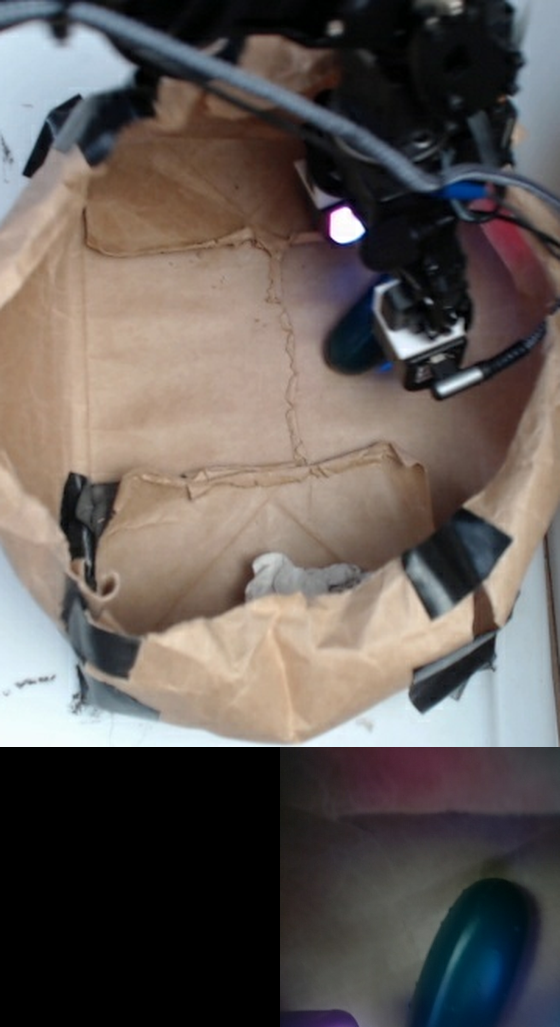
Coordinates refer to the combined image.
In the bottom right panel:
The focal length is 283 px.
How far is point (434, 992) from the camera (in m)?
0.068
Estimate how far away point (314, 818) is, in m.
0.090
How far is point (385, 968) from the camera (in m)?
0.091
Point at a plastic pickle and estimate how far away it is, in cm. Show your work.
Position in the image: (466, 992)
Opposite edges: (420, 973), (503, 1010)
Apparent size = sqrt((503 - 420)^2 + (1010 - 973)^2) = 91 px
Actual size: about 2.3 cm
Distance = focal length * actual size / apparent size = 283 * 2.3 / 91 = 7.2 cm
